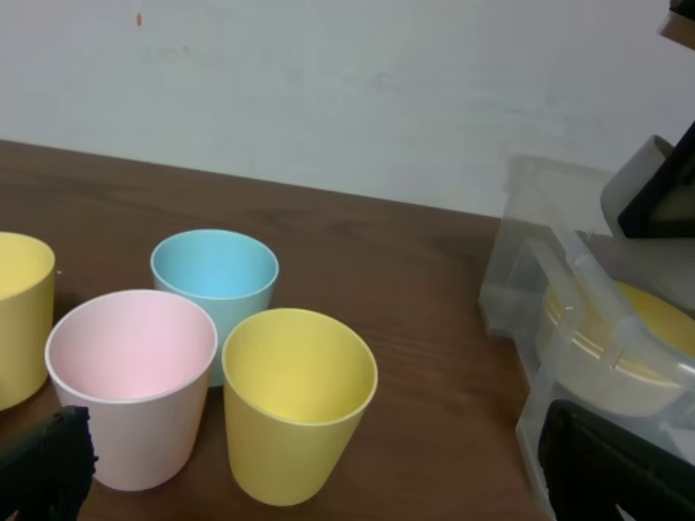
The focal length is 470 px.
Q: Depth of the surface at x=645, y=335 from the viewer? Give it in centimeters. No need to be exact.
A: 21 cm
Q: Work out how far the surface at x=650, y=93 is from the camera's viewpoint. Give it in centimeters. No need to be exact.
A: 56 cm
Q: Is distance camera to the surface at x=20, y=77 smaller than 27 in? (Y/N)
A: Y
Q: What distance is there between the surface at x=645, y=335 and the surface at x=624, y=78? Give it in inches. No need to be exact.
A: 18 in
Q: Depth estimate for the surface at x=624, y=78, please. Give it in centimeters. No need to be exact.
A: 55 cm
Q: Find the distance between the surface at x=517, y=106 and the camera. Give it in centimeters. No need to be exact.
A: 56 cm
